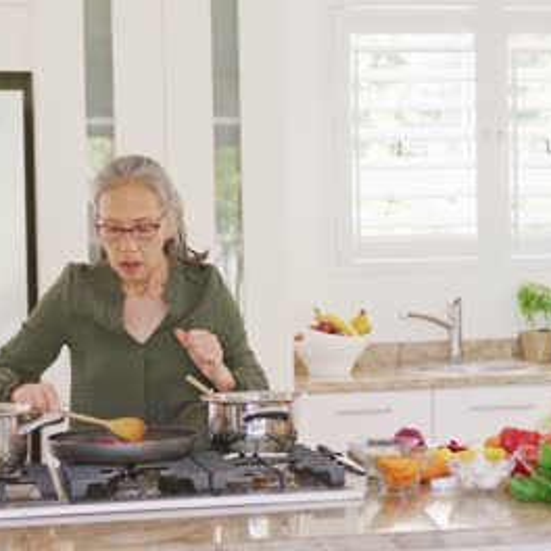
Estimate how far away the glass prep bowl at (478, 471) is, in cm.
279.9
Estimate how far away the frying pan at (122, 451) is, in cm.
281.6
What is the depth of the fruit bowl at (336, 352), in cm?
521.1
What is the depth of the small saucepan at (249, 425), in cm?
292.8
